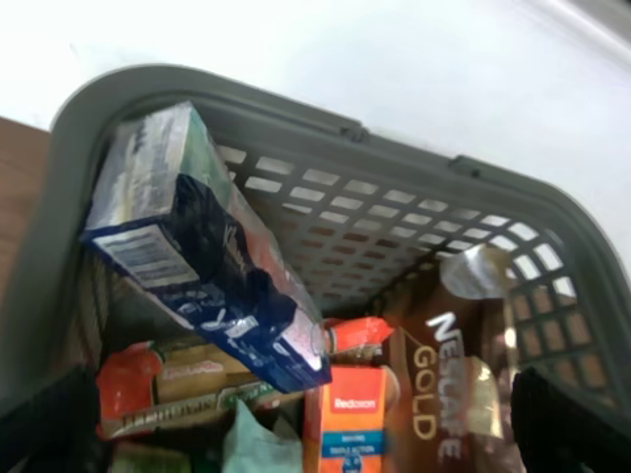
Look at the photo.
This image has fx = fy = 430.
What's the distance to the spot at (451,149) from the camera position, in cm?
49.0 cm
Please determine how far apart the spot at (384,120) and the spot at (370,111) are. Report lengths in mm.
21 mm
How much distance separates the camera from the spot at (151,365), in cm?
35.0 cm
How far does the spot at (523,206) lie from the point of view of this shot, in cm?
37.7 cm
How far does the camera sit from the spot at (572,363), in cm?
37.8 cm
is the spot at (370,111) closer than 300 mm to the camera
No
